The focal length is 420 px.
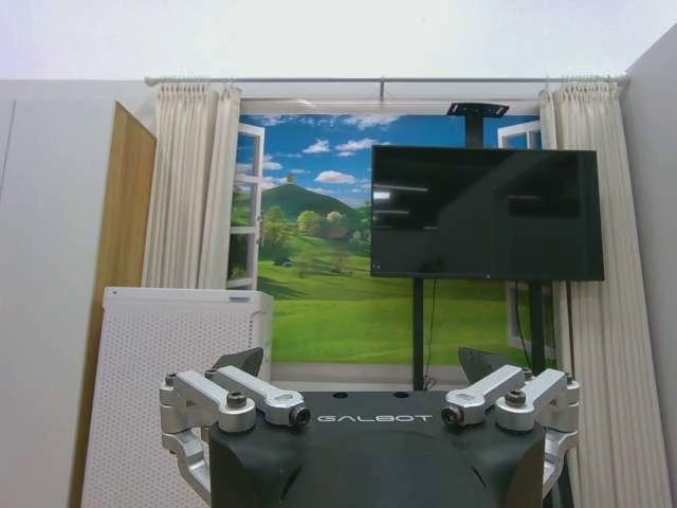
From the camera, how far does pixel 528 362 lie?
178.0 centimetres

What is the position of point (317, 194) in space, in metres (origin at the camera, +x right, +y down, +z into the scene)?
(-0.109, -0.320, 2.015)

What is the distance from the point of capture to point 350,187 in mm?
2015

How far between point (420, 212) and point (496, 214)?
31.5 centimetres

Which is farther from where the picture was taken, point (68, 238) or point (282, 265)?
point (282, 265)

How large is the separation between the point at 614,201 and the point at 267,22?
75.30 inches

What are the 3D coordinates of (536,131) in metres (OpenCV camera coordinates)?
(0.961, -0.631, 2.029)

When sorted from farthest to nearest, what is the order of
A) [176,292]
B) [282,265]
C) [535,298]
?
[282,265] → [535,298] → [176,292]

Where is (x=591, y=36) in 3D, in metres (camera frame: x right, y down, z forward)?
(1.278, -1.141, 2.102)

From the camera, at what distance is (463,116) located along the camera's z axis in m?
2.06

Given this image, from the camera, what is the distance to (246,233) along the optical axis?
2.00 m

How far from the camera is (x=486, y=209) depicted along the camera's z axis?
171.7 cm

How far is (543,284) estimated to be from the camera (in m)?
1.91

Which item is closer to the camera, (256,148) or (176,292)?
(176,292)

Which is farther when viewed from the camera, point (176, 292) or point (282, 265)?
point (282, 265)

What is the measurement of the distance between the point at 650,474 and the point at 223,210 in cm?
207.1

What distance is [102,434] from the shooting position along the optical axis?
4.501 ft

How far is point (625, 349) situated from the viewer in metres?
1.71

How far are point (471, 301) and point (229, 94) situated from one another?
4.922 ft

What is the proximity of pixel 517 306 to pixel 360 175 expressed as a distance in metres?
0.96

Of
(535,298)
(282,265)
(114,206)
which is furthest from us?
(282,265)

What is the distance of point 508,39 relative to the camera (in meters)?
2.12

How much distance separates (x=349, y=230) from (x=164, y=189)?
86.5 cm
